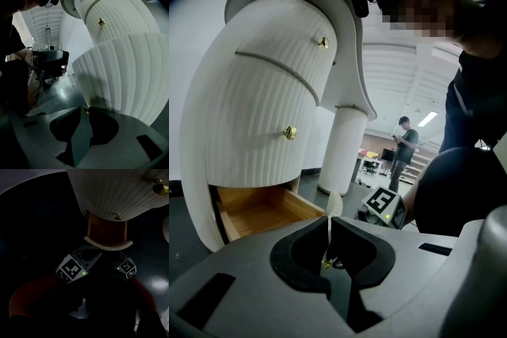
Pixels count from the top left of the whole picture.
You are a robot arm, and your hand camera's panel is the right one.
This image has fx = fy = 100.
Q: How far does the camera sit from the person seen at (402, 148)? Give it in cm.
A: Around 158.9 centimetres.
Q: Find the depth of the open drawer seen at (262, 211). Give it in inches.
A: Around 11.9 inches.
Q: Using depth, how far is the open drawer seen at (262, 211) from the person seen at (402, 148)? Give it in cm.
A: Around 198.5 centimetres.
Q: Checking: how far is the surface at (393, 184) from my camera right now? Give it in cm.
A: Around 156.2 centimetres.
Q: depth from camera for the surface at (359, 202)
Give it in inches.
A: Around 33.9 inches.
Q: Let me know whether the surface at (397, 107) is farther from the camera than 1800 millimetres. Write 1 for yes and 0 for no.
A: 1
